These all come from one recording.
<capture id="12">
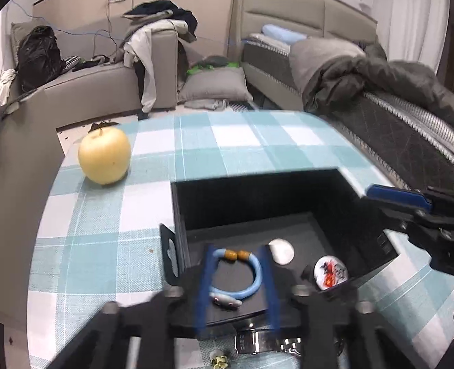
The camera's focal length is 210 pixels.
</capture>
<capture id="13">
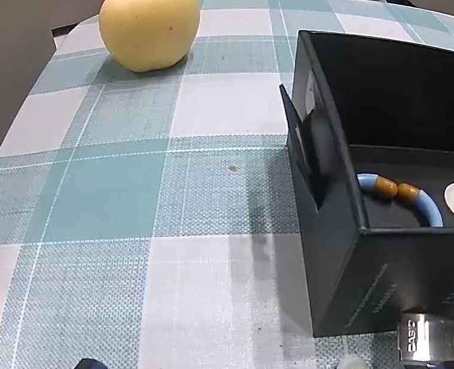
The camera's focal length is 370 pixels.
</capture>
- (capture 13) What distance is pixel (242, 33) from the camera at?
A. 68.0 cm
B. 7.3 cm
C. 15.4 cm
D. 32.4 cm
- D. 32.4 cm
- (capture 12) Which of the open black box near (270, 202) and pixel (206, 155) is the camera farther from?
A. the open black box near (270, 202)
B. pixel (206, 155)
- B. pixel (206, 155)
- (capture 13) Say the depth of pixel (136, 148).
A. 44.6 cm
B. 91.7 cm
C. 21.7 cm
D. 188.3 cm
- C. 21.7 cm
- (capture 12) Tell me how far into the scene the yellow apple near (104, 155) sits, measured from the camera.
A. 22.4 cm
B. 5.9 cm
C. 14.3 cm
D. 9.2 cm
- A. 22.4 cm
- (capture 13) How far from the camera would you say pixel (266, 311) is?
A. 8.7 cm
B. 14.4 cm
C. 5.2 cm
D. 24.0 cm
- B. 14.4 cm
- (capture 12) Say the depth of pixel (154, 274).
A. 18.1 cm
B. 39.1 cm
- A. 18.1 cm
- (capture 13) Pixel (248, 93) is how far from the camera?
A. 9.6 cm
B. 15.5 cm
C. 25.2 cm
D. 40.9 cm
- C. 25.2 cm
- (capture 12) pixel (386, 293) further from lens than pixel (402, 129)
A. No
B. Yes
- A. No
